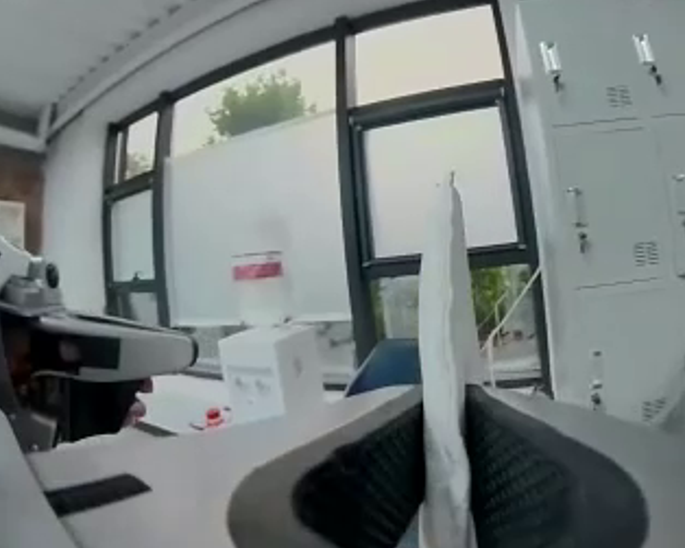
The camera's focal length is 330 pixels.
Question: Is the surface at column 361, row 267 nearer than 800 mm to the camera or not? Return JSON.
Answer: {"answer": false}

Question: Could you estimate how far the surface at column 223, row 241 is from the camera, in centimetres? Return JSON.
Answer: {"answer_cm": 244.3}

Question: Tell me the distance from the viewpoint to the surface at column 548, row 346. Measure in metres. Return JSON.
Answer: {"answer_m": 1.411}

